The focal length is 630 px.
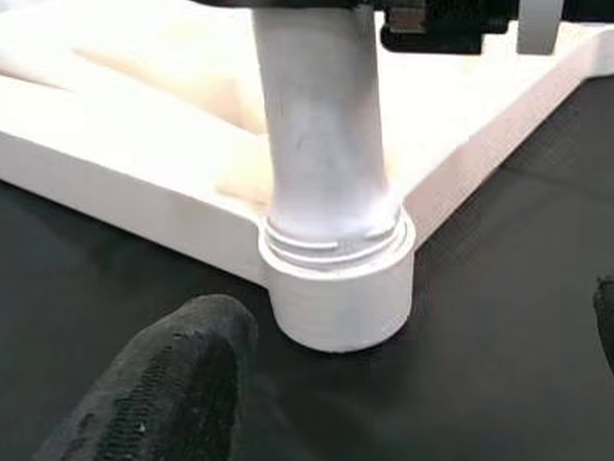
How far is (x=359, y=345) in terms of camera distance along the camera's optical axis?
23.8 centimetres

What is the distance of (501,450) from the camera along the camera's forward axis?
20.0cm

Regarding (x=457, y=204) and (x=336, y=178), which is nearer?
(x=336, y=178)

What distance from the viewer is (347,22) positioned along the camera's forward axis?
0.567 feet

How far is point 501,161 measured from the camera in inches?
14.28

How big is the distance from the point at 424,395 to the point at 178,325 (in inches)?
6.31

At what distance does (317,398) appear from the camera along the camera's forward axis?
0.229 metres

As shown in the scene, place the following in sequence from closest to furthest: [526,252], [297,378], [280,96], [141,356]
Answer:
[141,356] → [280,96] → [297,378] → [526,252]

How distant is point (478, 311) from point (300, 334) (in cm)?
7.7

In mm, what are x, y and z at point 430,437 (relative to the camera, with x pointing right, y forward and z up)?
(42, 210, -71)

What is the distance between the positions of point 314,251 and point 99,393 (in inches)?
5.89

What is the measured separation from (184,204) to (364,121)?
10.6 centimetres

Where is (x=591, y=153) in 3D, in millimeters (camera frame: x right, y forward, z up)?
(175, 369, 47)

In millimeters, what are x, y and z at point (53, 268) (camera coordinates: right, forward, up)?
(-118, 310, -18)

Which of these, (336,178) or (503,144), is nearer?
(336,178)

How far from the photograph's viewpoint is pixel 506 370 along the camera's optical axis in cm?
23.0

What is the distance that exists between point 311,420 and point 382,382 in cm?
3.0

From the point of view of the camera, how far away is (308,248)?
0.716 ft

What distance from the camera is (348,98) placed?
192mm

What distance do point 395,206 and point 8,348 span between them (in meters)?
0.167

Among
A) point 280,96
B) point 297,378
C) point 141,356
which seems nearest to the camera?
point 141,356

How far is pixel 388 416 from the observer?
0.219m

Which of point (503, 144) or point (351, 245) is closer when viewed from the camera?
point (351, 245)
